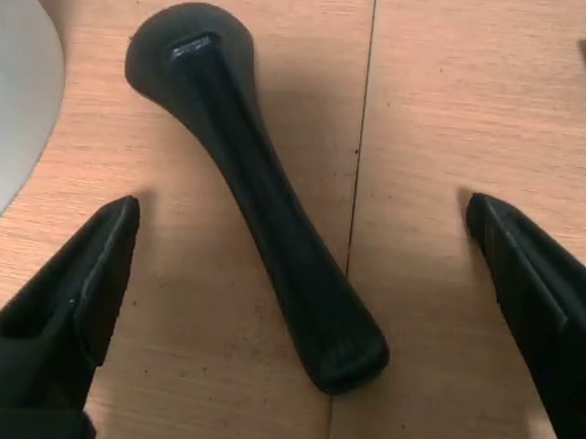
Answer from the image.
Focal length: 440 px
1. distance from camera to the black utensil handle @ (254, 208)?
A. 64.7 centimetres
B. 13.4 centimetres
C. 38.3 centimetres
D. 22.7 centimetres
B.
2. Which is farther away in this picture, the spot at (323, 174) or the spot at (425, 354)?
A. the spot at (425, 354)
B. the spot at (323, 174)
B.
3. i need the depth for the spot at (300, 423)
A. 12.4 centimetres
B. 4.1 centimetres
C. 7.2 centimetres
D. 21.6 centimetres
A.
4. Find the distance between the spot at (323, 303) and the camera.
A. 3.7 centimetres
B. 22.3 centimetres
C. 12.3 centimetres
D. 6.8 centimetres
C.
